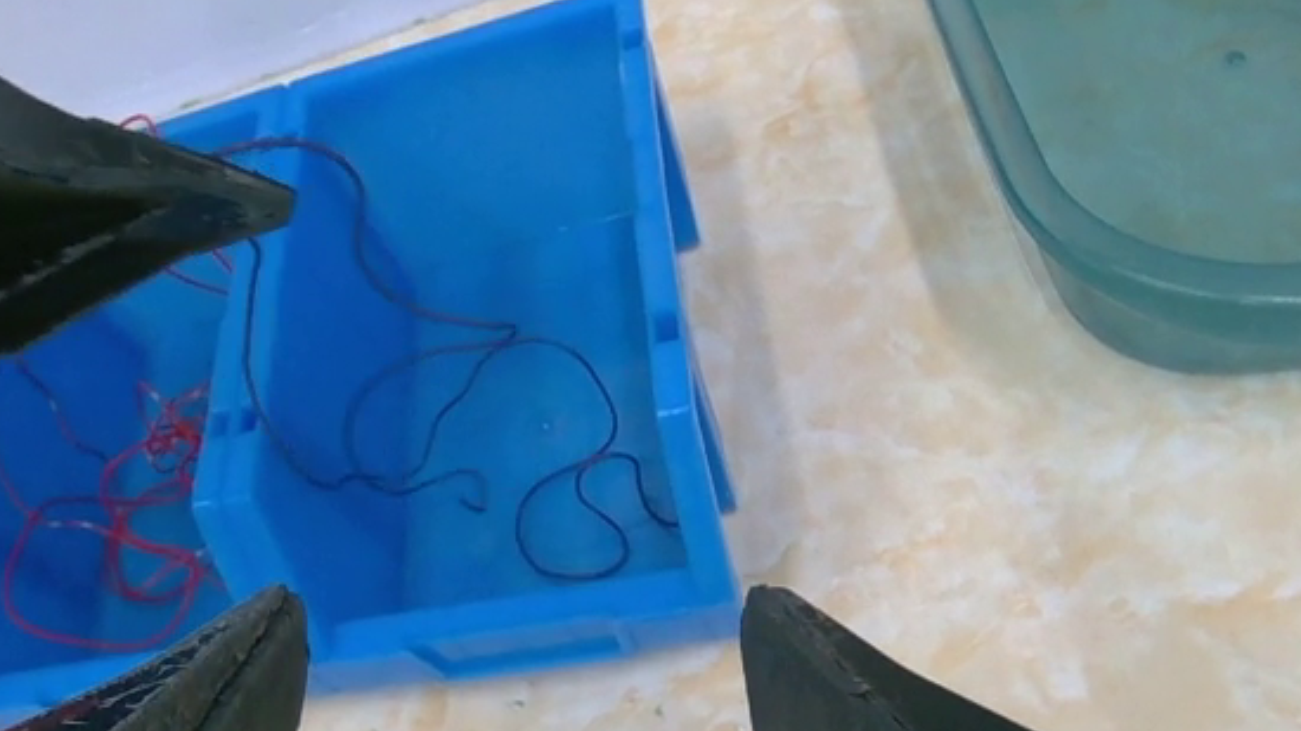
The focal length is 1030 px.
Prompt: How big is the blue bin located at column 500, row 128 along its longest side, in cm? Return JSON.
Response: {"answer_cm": 24.7}

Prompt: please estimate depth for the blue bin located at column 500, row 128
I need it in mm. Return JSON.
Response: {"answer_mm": 437}

